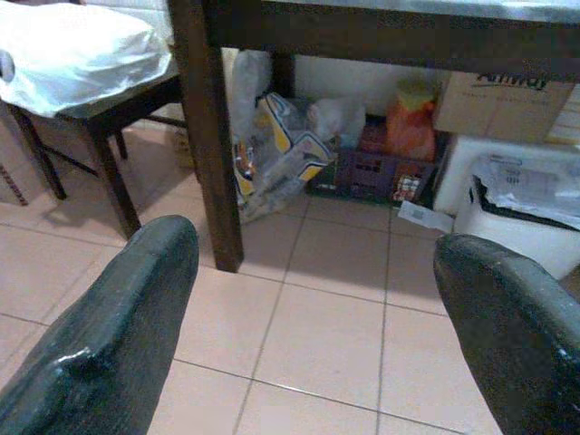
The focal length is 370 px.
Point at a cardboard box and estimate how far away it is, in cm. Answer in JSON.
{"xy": [508, 100], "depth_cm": 96.7}
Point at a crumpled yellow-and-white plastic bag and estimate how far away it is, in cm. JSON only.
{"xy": [273, 149], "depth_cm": 105.4}
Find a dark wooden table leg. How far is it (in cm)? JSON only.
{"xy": [206, 135], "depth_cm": 74.0}
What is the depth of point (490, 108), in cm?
99.1
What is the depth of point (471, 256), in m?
0.086
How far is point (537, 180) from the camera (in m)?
0.935
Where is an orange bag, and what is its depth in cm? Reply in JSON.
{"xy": [413, 128], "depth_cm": 110.1}
